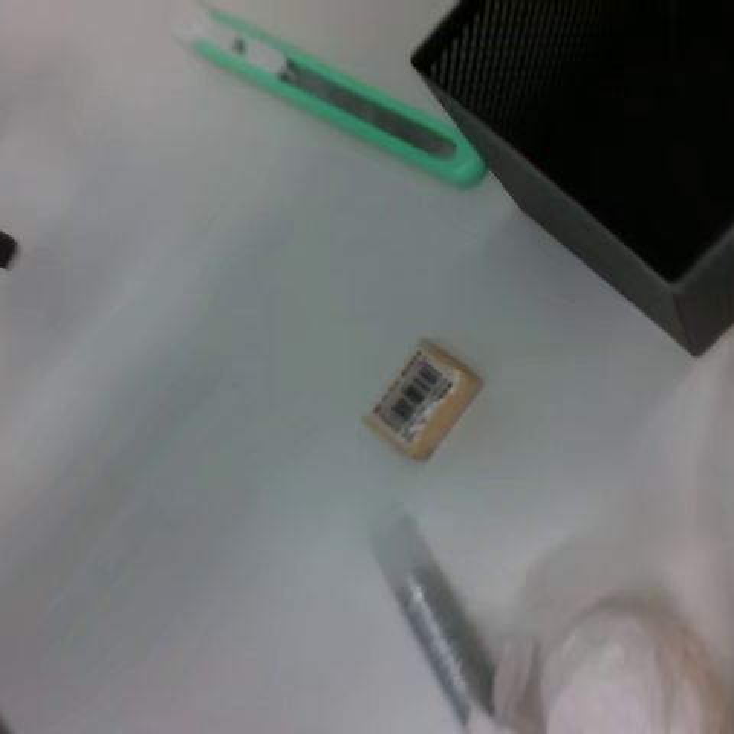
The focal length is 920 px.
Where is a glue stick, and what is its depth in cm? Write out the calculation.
Position in the image: (438, 627)
Opposite edges: (413, 633), (460, 608)
Size in the image = sqrt((460 - 413)^2 + (633 - 608)^2) = 53 px
True size ≈ 1.6 cm
Distance = focal length * true size / size in the image = 920 * 1.6 / 53 = 27.8 cm
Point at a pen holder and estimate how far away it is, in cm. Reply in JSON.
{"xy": [636, 124], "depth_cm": 27.2}
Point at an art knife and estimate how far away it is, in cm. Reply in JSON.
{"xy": [338, 100], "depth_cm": 31.6}
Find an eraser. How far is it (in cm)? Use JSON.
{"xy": [422, 401], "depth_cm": 28.0}
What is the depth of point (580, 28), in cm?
22.7
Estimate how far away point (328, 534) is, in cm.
29.9
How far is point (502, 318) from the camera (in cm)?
28.6
